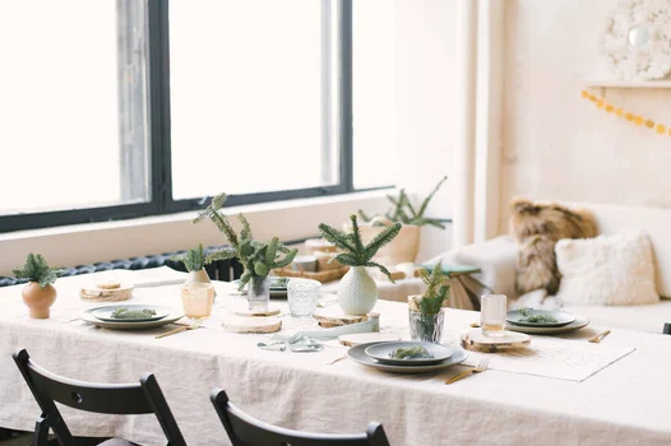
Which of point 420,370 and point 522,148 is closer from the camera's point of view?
point 420,370

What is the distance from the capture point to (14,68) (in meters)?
4.18

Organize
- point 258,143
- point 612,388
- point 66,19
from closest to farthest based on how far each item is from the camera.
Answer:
point 612,388, point 66,19, point 258,143

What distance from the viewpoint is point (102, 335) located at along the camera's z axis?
272 centimetres

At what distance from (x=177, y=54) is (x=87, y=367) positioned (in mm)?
2537

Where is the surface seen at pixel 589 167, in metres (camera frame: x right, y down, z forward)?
(1.42, -0.31, 5.64)

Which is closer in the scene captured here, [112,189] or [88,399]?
[88,399]

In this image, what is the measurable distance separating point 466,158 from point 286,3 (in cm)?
136

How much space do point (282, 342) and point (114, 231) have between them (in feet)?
6.48

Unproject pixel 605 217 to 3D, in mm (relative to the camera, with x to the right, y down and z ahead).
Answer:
(1361, -29, 5075)

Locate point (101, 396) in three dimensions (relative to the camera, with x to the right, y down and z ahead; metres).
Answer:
(-0.52, 0.39, 2.27)

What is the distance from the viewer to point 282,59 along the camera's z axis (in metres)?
5.70

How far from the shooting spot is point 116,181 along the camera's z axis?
4.68 metres

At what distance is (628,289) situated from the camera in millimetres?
4700

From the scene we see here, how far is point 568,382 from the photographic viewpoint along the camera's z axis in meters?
2.24

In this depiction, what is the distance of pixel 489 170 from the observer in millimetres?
5828

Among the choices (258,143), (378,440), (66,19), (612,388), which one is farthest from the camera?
(258,143)

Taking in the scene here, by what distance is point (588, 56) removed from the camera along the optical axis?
556 centimetres

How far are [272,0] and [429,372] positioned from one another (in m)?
3.66

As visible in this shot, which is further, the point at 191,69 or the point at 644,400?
the point at 191,69

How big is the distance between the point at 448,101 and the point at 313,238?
1.33 m

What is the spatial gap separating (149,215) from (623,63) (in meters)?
2.61

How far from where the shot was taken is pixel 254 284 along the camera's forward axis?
2.97 m
